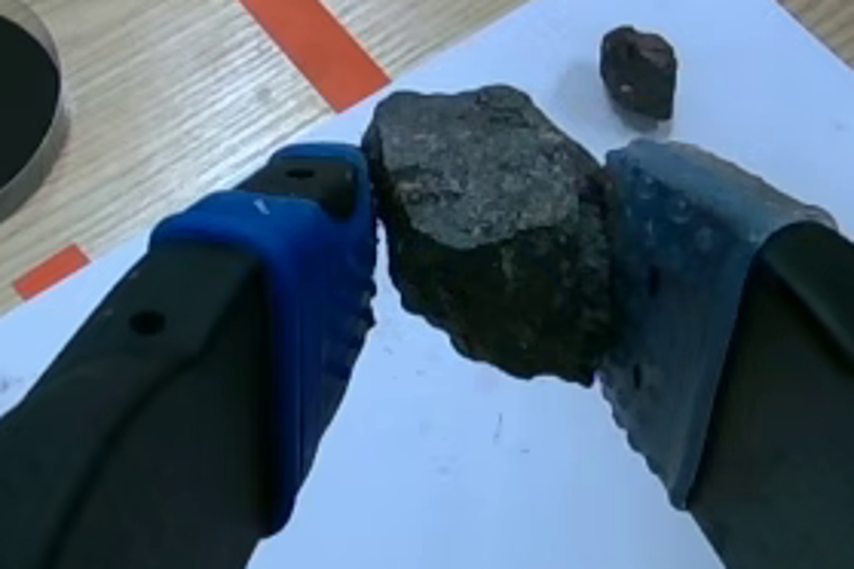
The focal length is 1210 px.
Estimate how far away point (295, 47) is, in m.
0.360
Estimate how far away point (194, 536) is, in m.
0.106
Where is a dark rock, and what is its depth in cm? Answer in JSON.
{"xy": [497, 209], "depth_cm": 14.5}
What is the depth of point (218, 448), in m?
0.110
